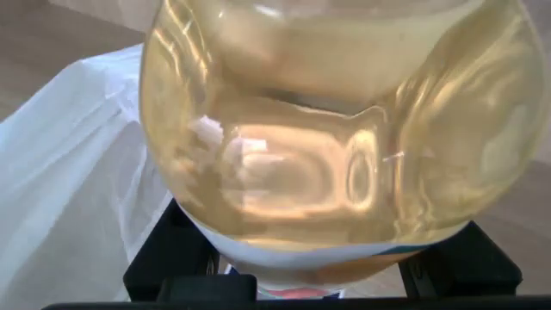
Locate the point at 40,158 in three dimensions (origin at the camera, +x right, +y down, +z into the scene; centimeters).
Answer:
(-22.0, 0.5, 26.4)

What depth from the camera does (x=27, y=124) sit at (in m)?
0.250

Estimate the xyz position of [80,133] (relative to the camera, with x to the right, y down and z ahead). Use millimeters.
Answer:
(-204, -21, 296)

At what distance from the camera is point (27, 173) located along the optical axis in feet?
0.836

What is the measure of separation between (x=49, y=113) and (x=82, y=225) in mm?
112

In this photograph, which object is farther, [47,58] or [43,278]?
[47,58]

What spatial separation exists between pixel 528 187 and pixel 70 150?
0.531m

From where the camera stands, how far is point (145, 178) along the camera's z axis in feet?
1.071

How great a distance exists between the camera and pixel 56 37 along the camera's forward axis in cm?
47.6

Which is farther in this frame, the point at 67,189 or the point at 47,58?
the point at 47,58

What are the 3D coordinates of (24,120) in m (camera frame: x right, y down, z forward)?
(-0.221, -0.029, 0.248)

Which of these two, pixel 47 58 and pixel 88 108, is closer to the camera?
pixel 88 108

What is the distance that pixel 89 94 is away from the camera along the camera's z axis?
293 mm

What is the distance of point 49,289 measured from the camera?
24.1 centimetres

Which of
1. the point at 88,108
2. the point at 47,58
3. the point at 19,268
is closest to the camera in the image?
the point at 19,268

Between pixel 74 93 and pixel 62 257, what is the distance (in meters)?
0.158

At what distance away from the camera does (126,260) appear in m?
0.269

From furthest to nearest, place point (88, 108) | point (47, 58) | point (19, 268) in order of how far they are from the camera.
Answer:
point (47, 58) → point (88, 108) → point (19, 268)

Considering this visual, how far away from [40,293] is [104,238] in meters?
0.061

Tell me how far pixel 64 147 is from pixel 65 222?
75 mm

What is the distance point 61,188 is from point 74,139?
5.1 cm

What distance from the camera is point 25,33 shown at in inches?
18.51

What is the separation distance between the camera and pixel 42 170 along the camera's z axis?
0.266 metres
